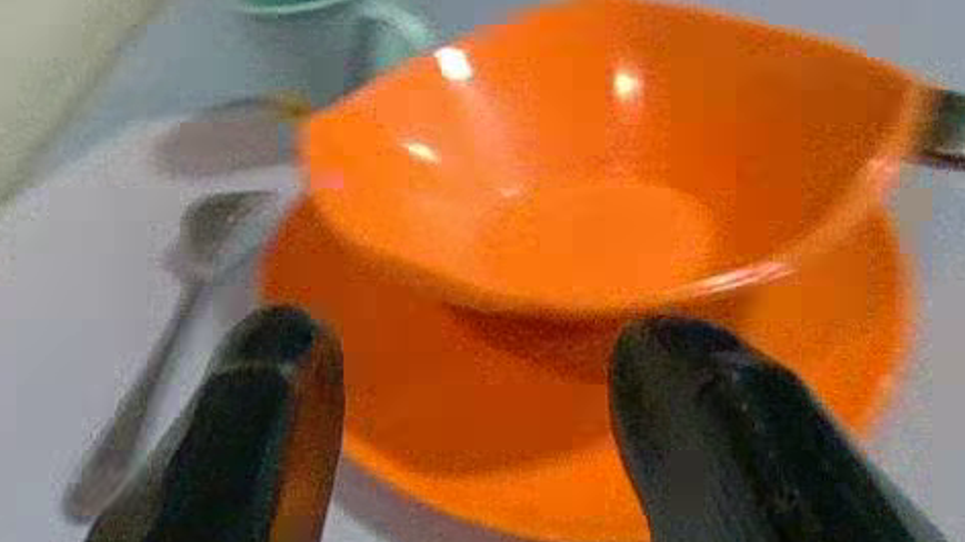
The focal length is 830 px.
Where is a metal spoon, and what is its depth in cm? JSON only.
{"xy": [154, 360], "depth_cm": 32.5}
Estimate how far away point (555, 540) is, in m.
0.213
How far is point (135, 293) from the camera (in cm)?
36.3
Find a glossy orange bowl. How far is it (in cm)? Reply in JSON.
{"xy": [614, 154], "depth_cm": 34.2}
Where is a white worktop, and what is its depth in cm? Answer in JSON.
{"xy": [1, 514], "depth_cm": 28.1}
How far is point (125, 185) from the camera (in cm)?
44.2
